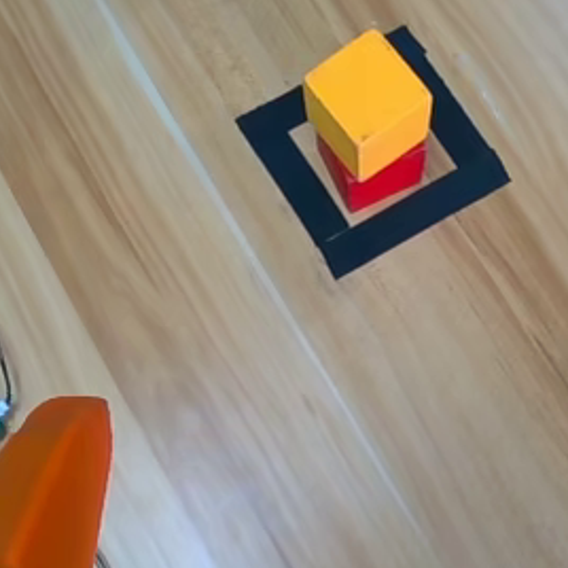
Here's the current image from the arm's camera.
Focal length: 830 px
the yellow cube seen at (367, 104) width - 4.6 cm
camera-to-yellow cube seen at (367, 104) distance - 34.3 cm
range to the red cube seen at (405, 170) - 39.8 cm
